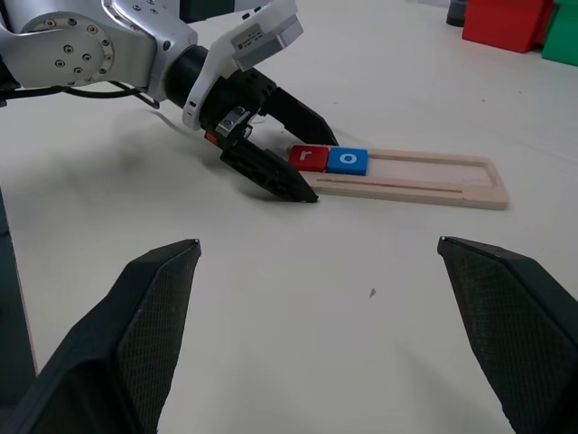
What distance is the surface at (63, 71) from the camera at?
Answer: Approximately 229 millimetres.
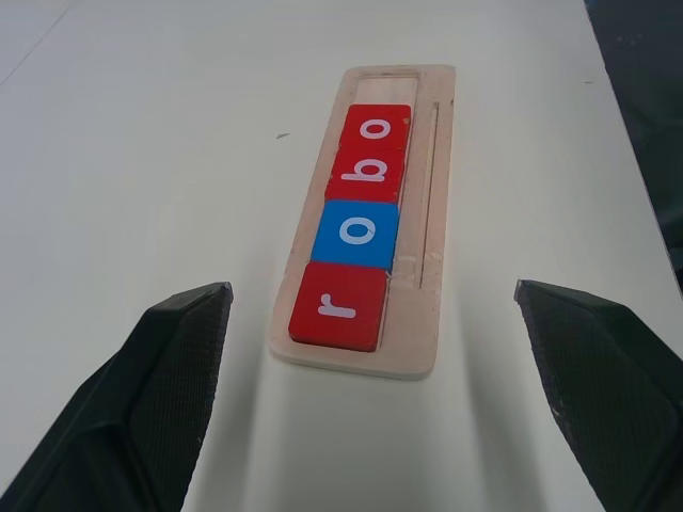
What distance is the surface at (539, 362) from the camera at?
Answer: Approximately 92 millimetres.
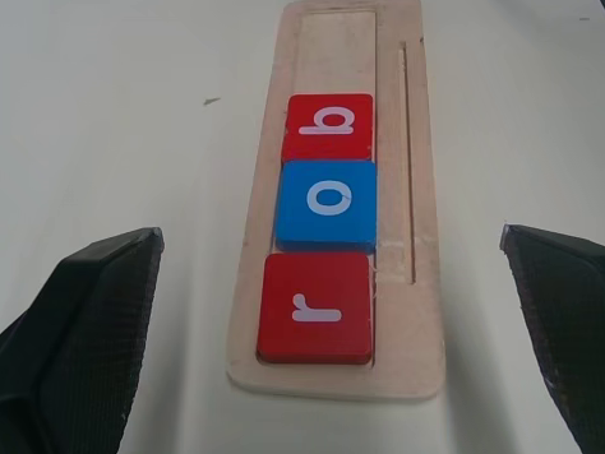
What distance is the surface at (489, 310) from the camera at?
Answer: Approximately 133 millimetres.
